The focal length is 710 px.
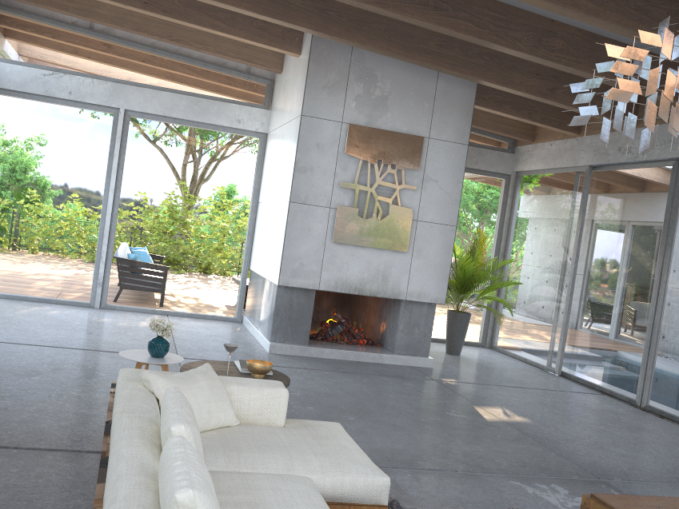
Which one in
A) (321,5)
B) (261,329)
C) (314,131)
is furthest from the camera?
(261,329)

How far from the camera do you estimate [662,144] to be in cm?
790

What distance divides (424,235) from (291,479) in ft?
17.8

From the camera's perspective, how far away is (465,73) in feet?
25.2

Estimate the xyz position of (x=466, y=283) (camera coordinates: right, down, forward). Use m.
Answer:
(1.73, 0.39, 9.70)

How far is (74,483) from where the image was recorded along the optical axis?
3.57 meters

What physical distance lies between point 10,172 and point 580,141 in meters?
7.39

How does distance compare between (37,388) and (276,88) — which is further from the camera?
(276,88)

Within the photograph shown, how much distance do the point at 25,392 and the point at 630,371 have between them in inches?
251

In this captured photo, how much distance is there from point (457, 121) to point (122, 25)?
430 centimetres

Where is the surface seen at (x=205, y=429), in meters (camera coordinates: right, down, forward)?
(-0.70, 0.92, 3.68)

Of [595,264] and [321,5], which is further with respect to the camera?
[595,264]

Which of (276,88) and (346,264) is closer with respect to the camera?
(346,264)

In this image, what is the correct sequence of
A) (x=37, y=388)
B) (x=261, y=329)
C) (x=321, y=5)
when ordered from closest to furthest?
(x=37, y=388) → (x=321, y=5) → (x=261, y=329)

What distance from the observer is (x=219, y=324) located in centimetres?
947

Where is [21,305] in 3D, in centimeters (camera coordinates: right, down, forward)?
(-396, 64, 873)

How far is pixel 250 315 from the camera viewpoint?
9492 millimetres

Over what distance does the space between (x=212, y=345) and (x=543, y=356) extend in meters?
4.54

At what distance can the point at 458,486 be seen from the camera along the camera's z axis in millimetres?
4399

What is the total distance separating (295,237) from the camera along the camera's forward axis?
793 centimetres

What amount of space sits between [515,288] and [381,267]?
315 cm

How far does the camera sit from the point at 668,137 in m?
7.83

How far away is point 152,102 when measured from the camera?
9402mm
